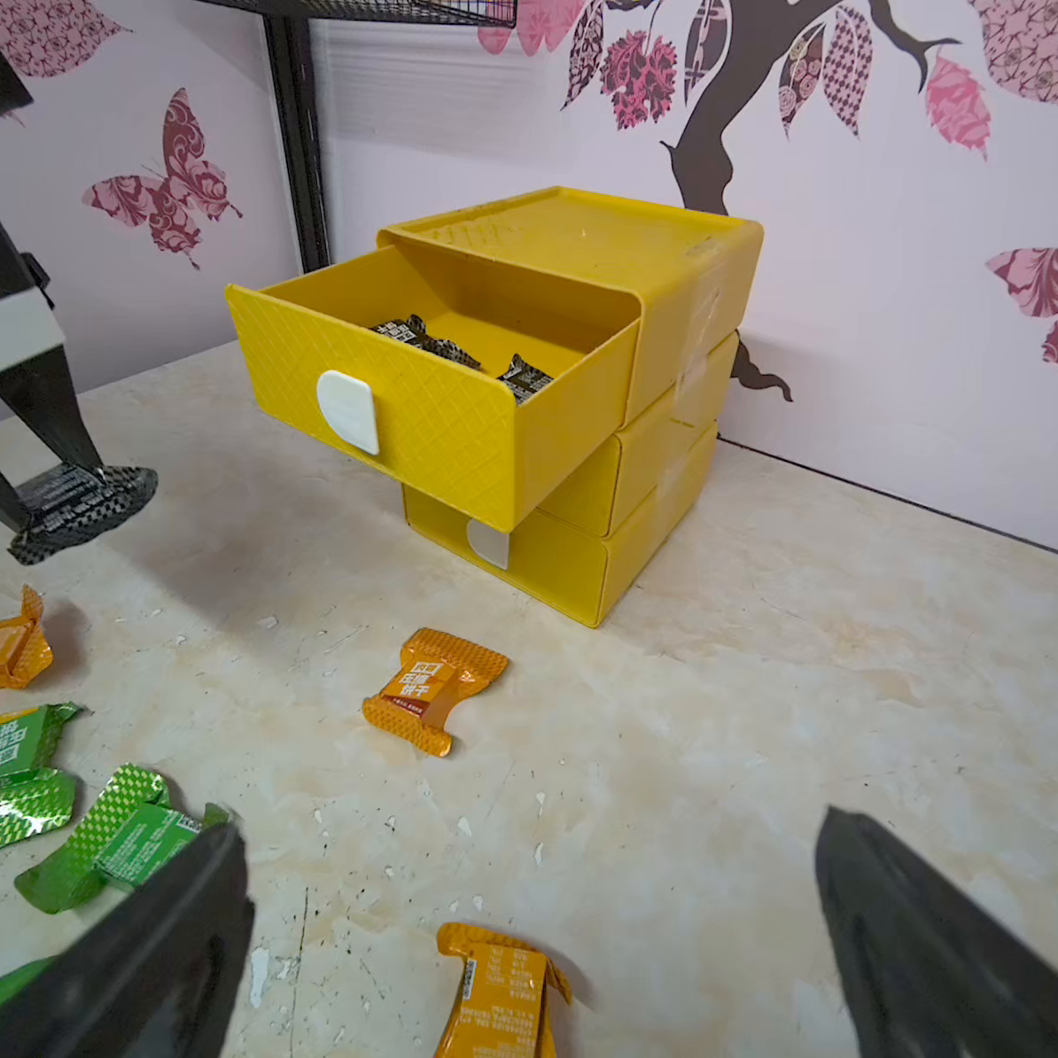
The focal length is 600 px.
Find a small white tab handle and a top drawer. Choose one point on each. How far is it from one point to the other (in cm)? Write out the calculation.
Small white tab handle: at (341, 392), depth ≈ 27.4 cm
Top drawer: at (424, 415), depth ≈ 26.2 cm
Offset across the image ≈ 4.2 cm
Depth offset = 27.4 - 26.2 = 1.2 cm
Distance = √(offset across the image² + depth offset²) = √(4.2² + 1.2²) = 4.4 cm
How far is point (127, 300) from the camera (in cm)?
72.9
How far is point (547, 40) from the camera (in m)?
0.64
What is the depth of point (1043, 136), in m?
0.47
